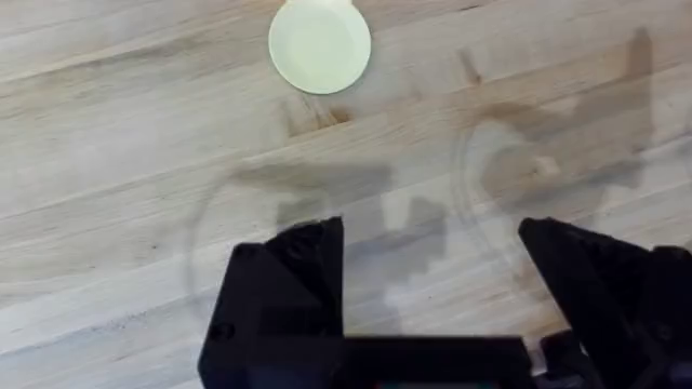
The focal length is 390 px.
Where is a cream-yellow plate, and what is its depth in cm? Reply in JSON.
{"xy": [318, 31], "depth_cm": 44.5}
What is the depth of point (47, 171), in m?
0.422
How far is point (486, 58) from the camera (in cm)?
47.1
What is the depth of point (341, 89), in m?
0.445
